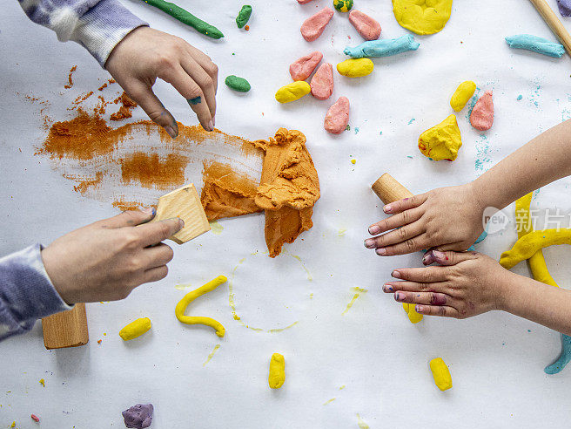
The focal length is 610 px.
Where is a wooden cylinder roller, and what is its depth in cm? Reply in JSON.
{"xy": [390, 189], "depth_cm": 74.6}
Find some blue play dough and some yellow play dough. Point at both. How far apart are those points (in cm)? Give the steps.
Blue play dough: pixel (382, 47), depth ~ 76.4 cm
Yellow play dough: pixel (541, 242), depth ~ 76.6 cm
Gap across the image ~ 31.7 cm
Depth gap = 76.6 - 76.4 = 0.2 cm
Straight-line distance = sqrt(gap across the image**2 + depth gap**2) = sqrt(31.7**2 + 0.2**2) = 31.7 cm
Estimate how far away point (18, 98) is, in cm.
76.5
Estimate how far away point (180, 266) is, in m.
0.773
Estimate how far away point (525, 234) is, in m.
0.777
